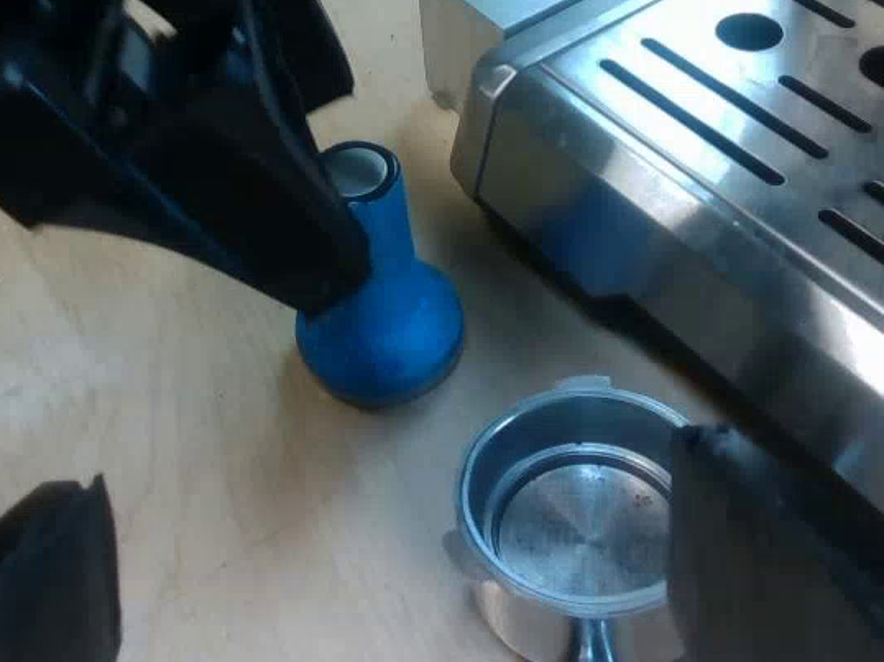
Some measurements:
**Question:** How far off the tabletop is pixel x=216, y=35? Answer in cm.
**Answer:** 14.0 cm.

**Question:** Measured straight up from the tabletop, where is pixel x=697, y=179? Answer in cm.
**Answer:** 5.7 cm.

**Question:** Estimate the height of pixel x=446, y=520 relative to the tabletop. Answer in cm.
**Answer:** 0.0 cm.

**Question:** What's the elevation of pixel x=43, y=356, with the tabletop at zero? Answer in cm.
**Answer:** 0.0 cm.

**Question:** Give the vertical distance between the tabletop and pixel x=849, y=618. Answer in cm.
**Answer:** 16.3 cm.

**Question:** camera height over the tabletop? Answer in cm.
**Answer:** 24.0 cm.

